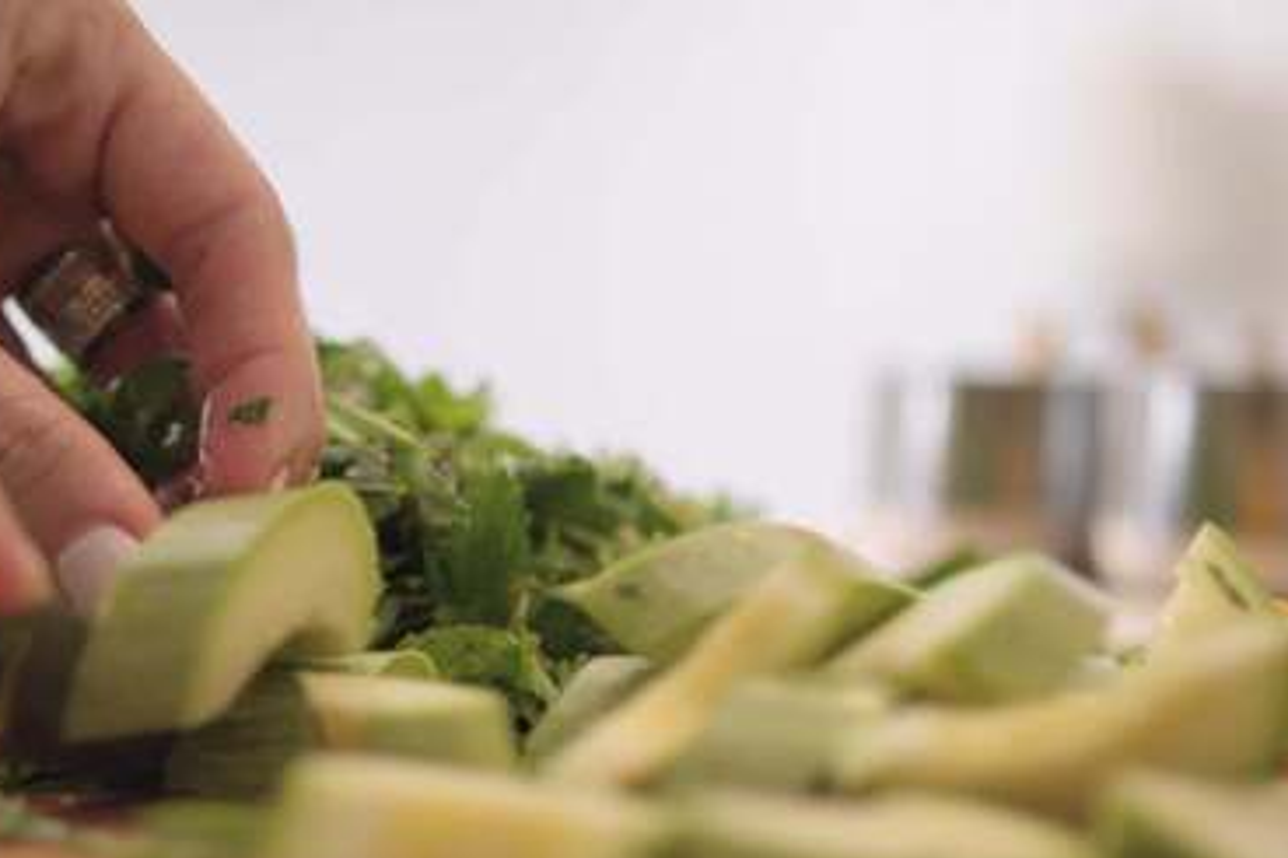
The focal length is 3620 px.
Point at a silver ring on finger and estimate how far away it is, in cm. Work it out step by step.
Pixel: (89, 292)
Opposite edges: (33, 323), (148, 260)
Span in the image = √((148 - 33)² + (323 - 260)²) = 131 px
True span ≈ 2.1 cm
Depth = focal length × true span / span in the image = 3620 × 2.1 / 131 = 58.0 cm
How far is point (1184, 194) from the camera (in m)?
1.695
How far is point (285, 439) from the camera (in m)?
0.516
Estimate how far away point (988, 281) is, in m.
1.762
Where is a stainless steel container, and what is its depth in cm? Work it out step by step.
Pixel: (981, 464)
Opposite edges: (873, 471), (1097, 460)
Span in the image = √((1097 - 873)² + (471 - 460)²) = 224 px
True span ≈ 7.8 cm
Depth = focal length × true span / span in the image = 3620 × 7.8 / 224 = 126.1 cm
